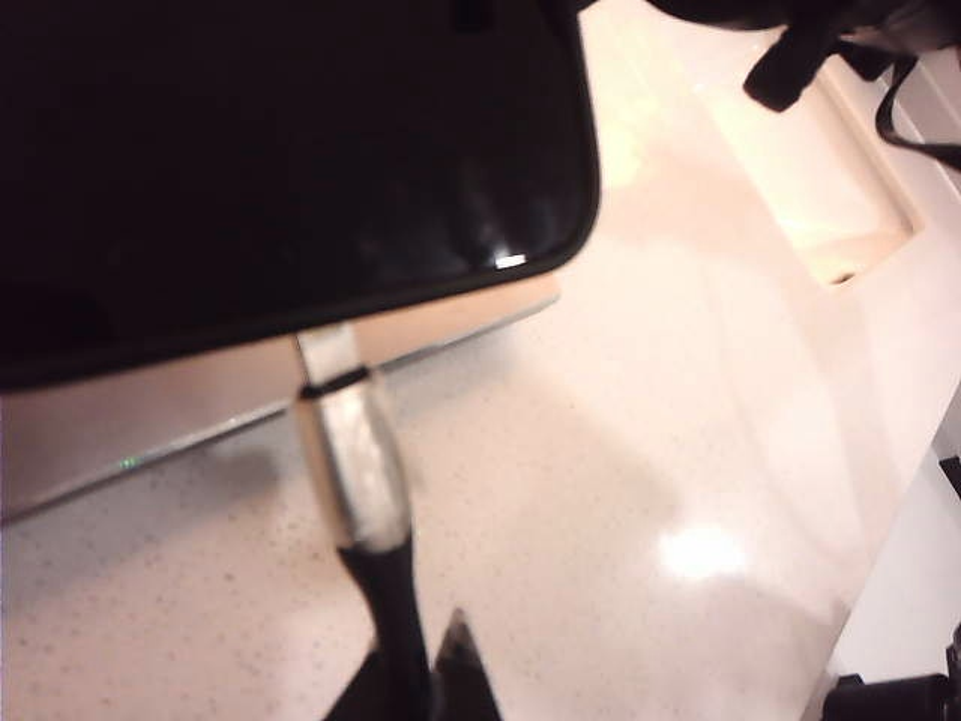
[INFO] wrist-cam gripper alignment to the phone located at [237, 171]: 1.4 centimeters to the left, 6.4 centimeters up
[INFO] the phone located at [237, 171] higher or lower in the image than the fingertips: higher
